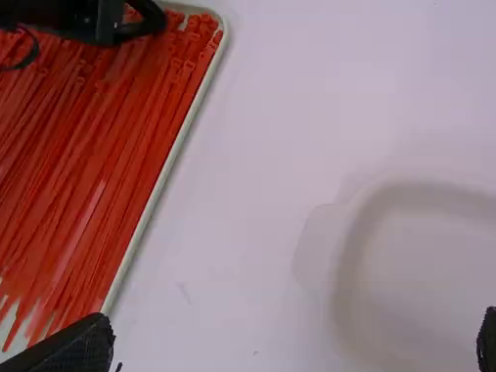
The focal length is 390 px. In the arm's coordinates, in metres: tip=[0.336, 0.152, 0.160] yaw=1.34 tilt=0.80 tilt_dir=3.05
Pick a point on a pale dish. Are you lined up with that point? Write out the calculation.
Pale dish: at (373, 200)
Where the gripper would land if lowered straight down: (336, 328)
Error right in the picture ≈ 0.030 m
Error up in the picture ≈ 0.085 m
Picture right, in the arm's axes = (cos(yaw), sin(yaw)) = (cos(1.34), sin(1.34)) = (0.229, 0.973)
Picture up, in the arm's axes = (-sin(yaw), cos(yaw)) = (-0.973, 0.229)
Move = error right × picture right + error up × picture up = 0.030 × (0.229, 0.973) + 0.085 × (-0.973, 0.229) = (-0.076, 0.049) m
New position = tip + move = (0.336, 0.152) + (-0.076, 0.049) = (0.260, 0.201) m
Distance to move = √((-0.076)² + 0.049²) = 0.090 m
Lined up (within 0.02 m)? 0.090 ≥ 0.02, so no
